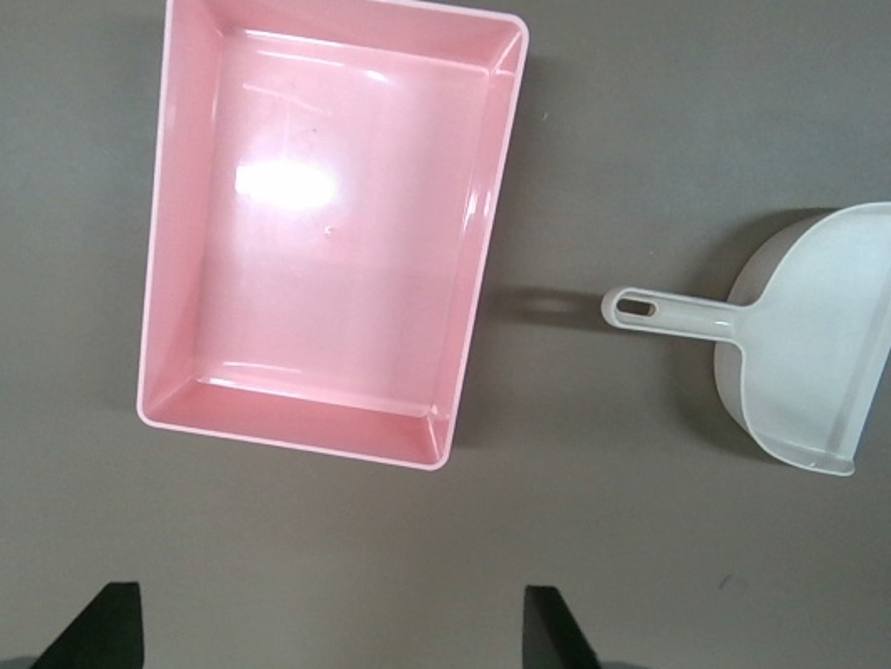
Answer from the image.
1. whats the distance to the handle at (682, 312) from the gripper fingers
0.426 metres.
